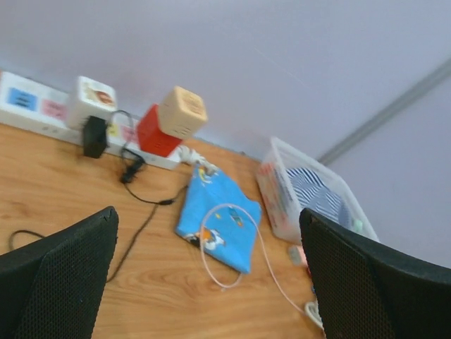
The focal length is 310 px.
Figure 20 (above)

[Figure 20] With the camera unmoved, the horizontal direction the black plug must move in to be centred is right.
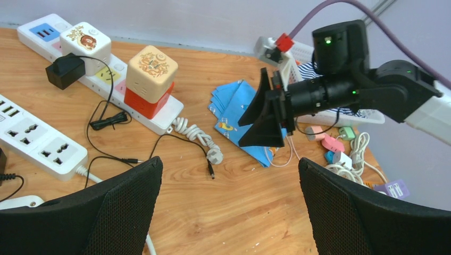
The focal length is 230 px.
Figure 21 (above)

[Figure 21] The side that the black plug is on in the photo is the left.
